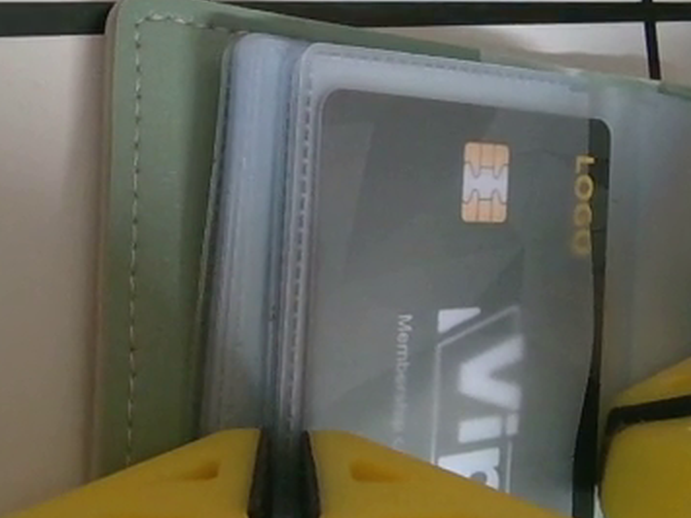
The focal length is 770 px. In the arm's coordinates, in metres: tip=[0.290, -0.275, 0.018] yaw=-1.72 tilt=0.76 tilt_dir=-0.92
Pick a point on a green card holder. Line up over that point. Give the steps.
Green card holder: pixel (160, 259)
Spot straight below the gripper: (286, 466)
Offset right in the picture ≈ -0.014 m
Offset up in the picture ≈ 0.024 m
Picture right, in the arm's axes = (cos(yaw), sin(yaw)) = (cos(-1.72), sin(-1.72)) = (-0.149, -0.989)
Picture up, in the arm's axes = (-sin(yaw), cos(yaw)) = (0.989, -0.149)
Move = offset right * picture right + offset up * picture up = -0.014 * (-0.149, -0.989) + 0.024 * (0.989, -0.149) = (0.026, 0.010) m
Target = tip + move = (0.290, -0.275) + (0.026, 0.010) = (0.316, -0.265) m
Distance to move = sqrt(0.026^2 + 0.010^2) = 0.028 m
Lined up before moving (within 0.02 m)? 0.028 >= 0.02, so no
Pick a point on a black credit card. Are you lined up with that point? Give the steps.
Black credit card: pixel (435, 296)
Spot straight below the gripper: (286, 466)
Offset right in the picture ≈ 0.021 m
Offset up in the picture ≈ 0.019 m
Picture right, in the arm's axes = (cos(yaw), sin(yaw)) = (cos(-1.72), sin(-1.72)) = (-0.149, -0.989)
Picture up, in the arm's axes = (-sin(yaw), cos(yaw)) = (0.989, -0.149)
Move = offset right * picture right + offset up * picture up = 0.021 * (-0.149, -0.989) + 0.019 * (0.989, -0.149) = (0.016, -0.024) m
Target = tip + move = (0.290, -0.275) + (0.016, -0.024) = (0.306, -0.299) m
Distance to move = sqrt(0.016^2 + (-0.024)^2) = 0.029 m
Lined up (within 0.02 m)? 0.029 >= 0.02, so no
